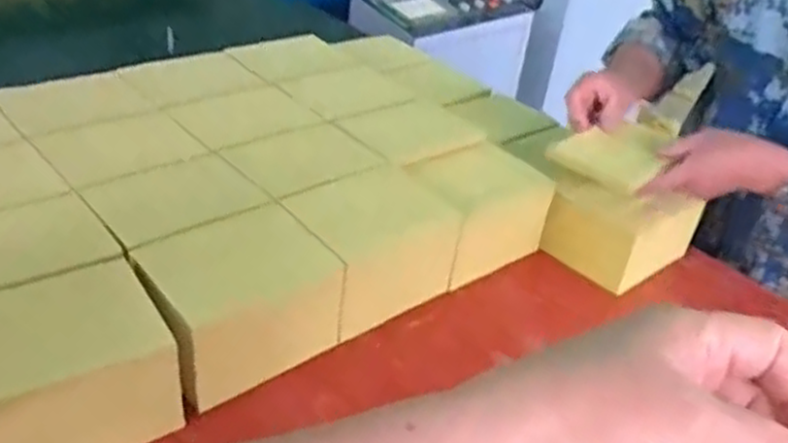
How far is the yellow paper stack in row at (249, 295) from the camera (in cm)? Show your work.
Edges: (172, 329), (341, 262)
True span ≈ 17.1 cm
Apparent span = √((341 − 172)² + (329 − 262)²) = 182 px
Focal length ≈ 750 px
Depth = focal length × true span / apparent span = 750 × 17.1 / 182 = 70.5 cm
